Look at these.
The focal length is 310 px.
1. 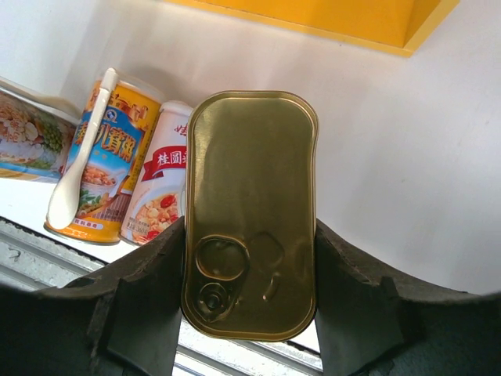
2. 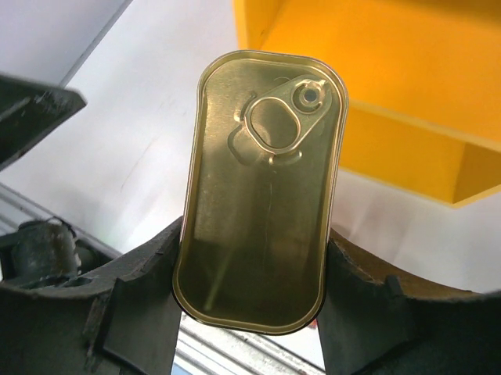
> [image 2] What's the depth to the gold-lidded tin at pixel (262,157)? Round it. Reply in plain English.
Looks like 0.11 metres.
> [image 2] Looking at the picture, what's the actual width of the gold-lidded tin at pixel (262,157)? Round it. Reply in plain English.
My estimate is 0.05 metres.
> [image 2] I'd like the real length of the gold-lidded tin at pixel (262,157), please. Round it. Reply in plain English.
Somewhere around 0.10 metres.
